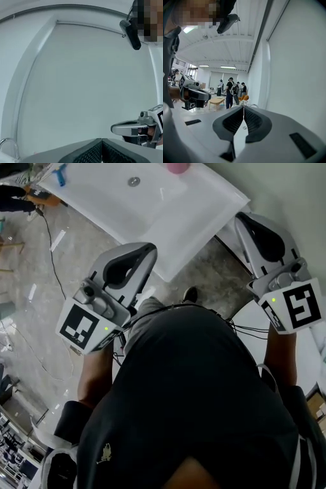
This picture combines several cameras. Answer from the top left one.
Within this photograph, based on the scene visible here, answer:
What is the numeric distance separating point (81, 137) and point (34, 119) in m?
0.457

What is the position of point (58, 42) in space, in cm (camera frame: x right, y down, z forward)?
(-30.0, -49.7, 102.5)

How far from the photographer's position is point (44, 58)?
922 mm

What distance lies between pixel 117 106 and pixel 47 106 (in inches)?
25.70

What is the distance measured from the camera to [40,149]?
0.535 meters

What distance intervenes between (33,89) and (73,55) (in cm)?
55.1

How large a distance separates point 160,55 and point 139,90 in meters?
0.666

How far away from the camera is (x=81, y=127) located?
0.609 m

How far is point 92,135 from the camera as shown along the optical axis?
0.575 meters

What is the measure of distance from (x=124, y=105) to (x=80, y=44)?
873 mm

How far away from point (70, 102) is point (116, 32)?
1217 millimetres

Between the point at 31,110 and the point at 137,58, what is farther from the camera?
the point at 137,58

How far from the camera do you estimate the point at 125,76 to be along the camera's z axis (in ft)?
2.671

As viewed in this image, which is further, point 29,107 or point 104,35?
point 104,35

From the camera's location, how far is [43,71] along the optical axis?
848 mm

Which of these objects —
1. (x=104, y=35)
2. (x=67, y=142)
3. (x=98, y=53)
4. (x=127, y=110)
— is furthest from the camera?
(x=104, y=35)

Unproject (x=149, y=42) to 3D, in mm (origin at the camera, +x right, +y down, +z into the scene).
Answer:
(1114, -756, 1061)

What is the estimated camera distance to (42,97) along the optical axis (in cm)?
73.2

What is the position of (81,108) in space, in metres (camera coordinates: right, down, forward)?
(-0.003, 0.238, 0.679)

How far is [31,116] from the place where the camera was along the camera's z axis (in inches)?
25.97

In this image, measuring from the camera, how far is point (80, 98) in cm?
71.8

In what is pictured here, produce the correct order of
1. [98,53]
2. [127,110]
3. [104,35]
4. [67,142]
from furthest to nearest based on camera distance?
[104,35]
[98,53]
[127,110]
[67,142]

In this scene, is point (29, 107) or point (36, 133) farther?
point (29, 107)
